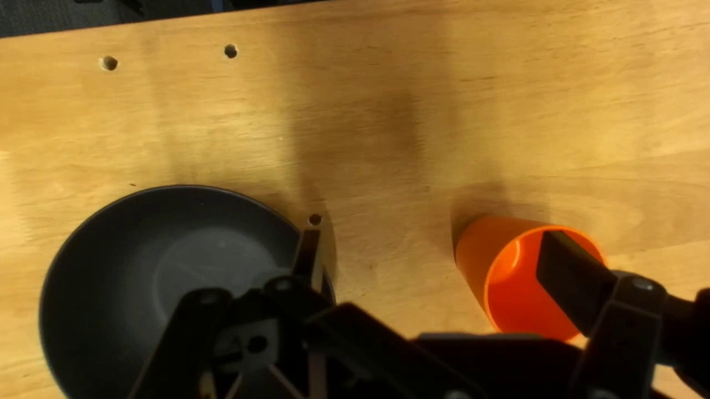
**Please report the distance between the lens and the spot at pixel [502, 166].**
31.4cm

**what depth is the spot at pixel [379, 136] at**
30.2cm

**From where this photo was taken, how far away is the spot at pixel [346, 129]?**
29.9cm

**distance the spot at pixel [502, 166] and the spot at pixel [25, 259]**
35.8cm

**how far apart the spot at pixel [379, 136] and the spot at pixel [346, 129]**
2.4cm

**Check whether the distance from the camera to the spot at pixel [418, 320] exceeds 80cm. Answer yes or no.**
No

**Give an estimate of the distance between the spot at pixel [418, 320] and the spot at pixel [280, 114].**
19.3cm

